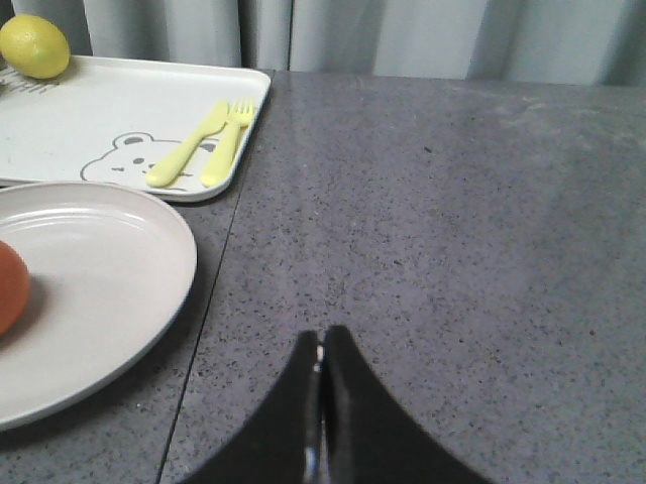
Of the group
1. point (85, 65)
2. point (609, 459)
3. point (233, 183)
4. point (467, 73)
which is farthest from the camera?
point (467, 73)

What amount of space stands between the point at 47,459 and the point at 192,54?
1.741 ft

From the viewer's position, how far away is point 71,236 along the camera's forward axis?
0.357 metres

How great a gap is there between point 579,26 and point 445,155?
29.9cm

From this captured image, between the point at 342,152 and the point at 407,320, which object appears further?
the point at 342,152

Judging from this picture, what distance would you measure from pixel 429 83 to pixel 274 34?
205 millimetres

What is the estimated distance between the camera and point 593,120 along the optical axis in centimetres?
56.1

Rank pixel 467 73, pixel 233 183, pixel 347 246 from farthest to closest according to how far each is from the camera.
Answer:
pixel 467 73, pixel 233 183, pixel 347 246

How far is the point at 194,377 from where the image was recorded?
0.270 metres

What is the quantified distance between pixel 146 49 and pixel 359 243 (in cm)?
45.8

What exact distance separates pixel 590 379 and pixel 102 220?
33.6 centimetres

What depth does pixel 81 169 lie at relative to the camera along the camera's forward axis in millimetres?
424

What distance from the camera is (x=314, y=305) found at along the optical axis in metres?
0.316

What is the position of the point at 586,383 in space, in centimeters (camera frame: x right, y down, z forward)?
(14.8, 8.5, 27.9)

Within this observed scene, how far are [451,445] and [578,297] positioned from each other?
0.494ft

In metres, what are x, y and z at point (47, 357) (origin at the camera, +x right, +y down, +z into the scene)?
(-0.150, 0.070, 0.276)

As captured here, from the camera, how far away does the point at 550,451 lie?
0.808 feet

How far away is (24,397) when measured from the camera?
0.255 metres

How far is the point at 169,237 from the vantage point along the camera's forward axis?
13.41 inches

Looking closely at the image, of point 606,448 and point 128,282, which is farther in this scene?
point 128,282

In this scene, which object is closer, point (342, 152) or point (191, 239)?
point (191, 239)

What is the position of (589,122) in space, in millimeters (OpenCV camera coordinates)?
(299, -119, 555)

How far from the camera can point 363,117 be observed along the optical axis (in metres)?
0.540
